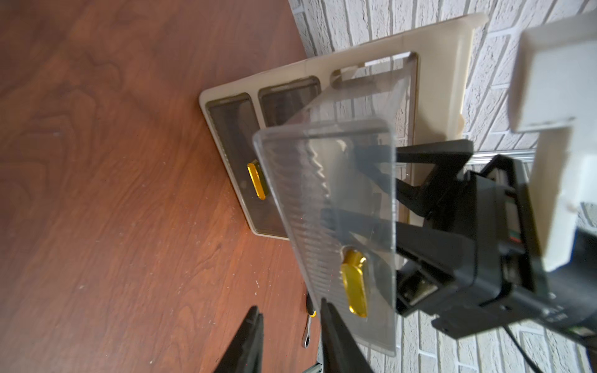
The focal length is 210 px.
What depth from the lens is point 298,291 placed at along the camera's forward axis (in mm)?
498

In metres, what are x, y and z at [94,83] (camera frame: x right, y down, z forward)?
(-0.156, -0.079, 0.163)

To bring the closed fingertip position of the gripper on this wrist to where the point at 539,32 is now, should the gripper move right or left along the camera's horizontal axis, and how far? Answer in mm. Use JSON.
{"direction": "right", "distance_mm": 112}

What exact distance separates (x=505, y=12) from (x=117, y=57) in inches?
26.20

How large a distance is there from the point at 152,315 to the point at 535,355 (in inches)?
33.58

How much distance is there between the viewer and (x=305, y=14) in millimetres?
485

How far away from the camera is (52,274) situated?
14.4 centimetres

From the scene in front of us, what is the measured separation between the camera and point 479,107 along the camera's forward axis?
0.604 metres

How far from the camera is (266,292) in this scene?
0.380 meters

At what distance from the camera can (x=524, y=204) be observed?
5.39 inches

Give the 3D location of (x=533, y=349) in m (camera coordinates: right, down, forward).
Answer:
(0.606, 0.372, 0.526)

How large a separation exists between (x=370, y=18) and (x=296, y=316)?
66.3 centimetres

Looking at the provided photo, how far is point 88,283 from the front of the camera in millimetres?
161

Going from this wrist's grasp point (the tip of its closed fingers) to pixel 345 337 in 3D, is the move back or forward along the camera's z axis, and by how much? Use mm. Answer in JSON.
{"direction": "back", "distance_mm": 24}

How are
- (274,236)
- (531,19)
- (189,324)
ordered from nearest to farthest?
(189,324), (274,236), (531,19)

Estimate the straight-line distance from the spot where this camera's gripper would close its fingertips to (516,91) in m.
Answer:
0.153

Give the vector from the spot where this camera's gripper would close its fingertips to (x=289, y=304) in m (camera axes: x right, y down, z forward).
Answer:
(-0.009, 0.182, 0.366)

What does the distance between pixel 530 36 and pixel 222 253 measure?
31.5 cm

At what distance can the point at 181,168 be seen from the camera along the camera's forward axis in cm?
23.0

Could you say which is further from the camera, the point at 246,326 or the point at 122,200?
the point at 122,200

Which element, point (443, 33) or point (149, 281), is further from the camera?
point (149, 281)

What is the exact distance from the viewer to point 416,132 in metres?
0.185

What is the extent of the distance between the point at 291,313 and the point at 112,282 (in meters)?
0.378

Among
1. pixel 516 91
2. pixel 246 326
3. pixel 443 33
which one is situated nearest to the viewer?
pixel 246 326

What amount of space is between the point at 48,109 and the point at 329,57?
0.667 ft

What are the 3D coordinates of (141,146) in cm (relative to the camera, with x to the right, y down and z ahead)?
(-14.1, -3.9, 19.3)

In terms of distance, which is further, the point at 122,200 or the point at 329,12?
the point at 329,12
